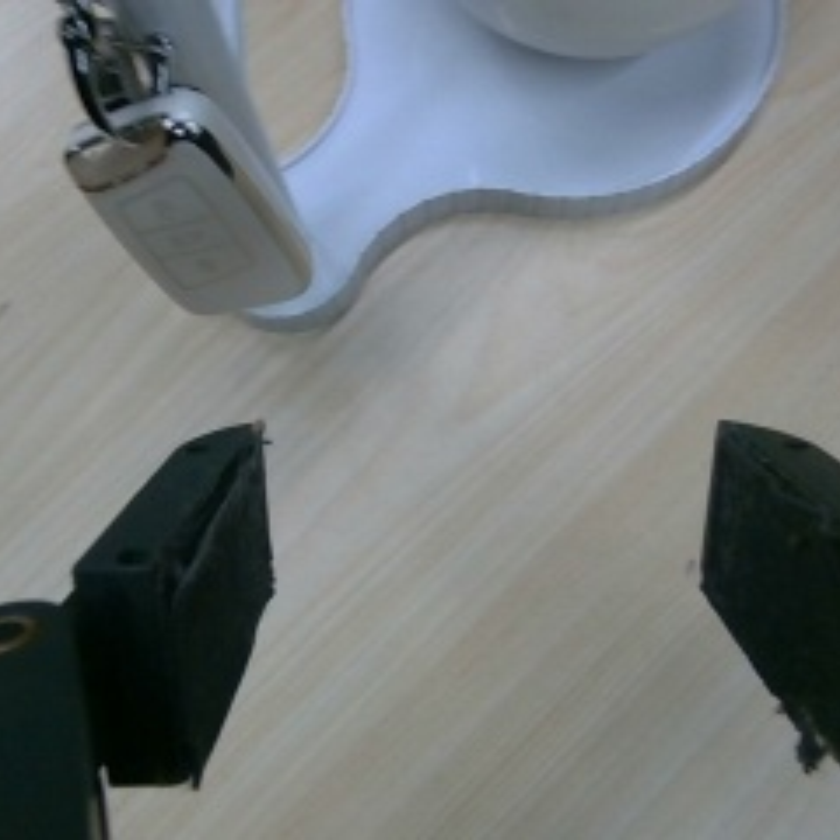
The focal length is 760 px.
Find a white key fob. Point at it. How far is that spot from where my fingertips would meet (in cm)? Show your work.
Where the fingertips would meet: pixel (495, 470), depth ≈ 11.4 cm
White key fob: pixel (180, 187), depth ≈ 17.6 cm
Ahead = object depth - fingertip depth = 17.6 - 11.4 = 6.2 cm
Right of the fingertips ≈ -6.8 cm
Down from the fingertips ≈ -6.2 cm
Straight-line distance = sqrt(ahead^2 + right^2 + down^2) = sqrt(6.2^2 + (-6.8)^2 + (-6.2)^2) = 11.1 cm
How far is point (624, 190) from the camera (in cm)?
27.6
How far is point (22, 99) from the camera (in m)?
0.307
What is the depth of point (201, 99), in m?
0.166
